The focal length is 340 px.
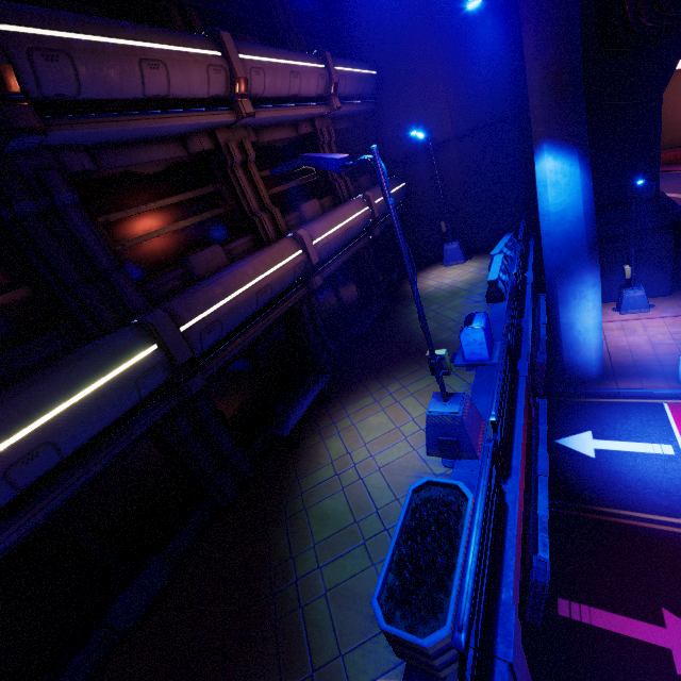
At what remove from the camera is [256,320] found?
858 centimetres

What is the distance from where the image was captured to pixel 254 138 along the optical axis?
9.73 meters

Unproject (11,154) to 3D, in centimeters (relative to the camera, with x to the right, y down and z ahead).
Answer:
(-500, -282, 517)

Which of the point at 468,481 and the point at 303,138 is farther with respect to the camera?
the point at 303,138

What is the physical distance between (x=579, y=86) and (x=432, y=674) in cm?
1556

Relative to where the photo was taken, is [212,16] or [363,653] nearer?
[363,653]

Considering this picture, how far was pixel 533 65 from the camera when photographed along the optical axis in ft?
36.9

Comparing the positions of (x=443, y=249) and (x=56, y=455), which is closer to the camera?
(x=56, y=455)

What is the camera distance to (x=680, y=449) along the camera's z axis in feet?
32.5

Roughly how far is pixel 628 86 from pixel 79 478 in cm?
2081

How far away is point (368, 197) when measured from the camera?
43.4 ft

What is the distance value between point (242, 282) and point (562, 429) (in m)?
11.7

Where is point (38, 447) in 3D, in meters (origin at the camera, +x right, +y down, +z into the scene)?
(-4.05, 1.44, 4.57)

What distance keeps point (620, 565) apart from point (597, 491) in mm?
2049

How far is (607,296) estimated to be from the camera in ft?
55.3

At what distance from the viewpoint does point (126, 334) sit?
5.77 meters

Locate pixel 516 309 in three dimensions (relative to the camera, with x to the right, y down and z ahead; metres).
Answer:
(4.79, -0.85, 9.26)

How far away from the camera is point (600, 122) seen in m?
14.0

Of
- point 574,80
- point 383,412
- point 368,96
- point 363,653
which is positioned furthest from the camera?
point 368,96

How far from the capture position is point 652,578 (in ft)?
25.3

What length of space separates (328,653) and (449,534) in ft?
7.90

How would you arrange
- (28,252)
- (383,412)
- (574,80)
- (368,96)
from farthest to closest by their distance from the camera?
(368,96) > (574,80) > (383,412) > (28,252)

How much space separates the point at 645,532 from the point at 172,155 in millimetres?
14571
